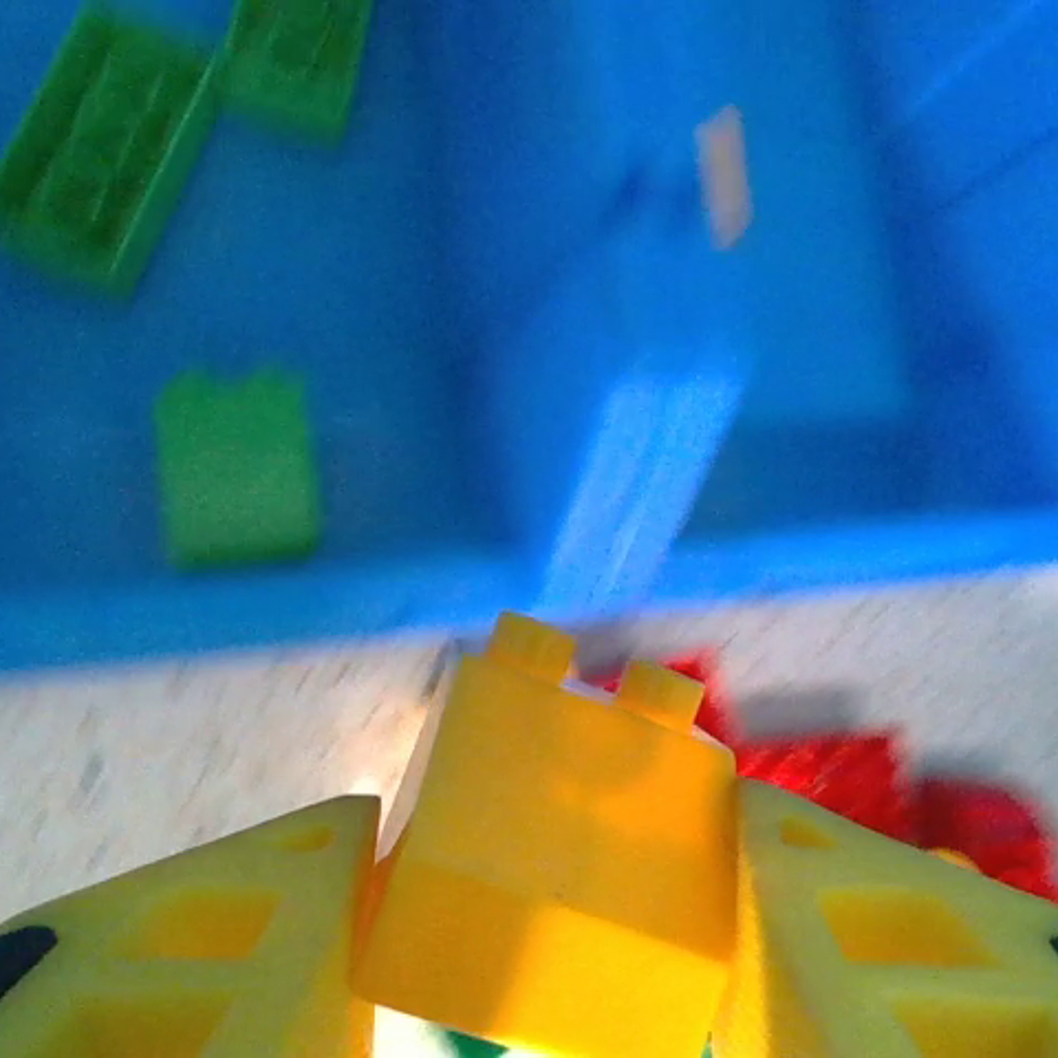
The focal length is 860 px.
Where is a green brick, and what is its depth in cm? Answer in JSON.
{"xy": [292, 65], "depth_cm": 21.7}
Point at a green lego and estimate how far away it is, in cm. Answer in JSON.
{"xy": [80, 197], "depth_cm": 19.8}
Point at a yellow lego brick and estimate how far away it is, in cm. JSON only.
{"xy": [556, 882], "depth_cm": 7.3}
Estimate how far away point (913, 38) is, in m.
0.267
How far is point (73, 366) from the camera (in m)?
0.210
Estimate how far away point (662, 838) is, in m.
0.080
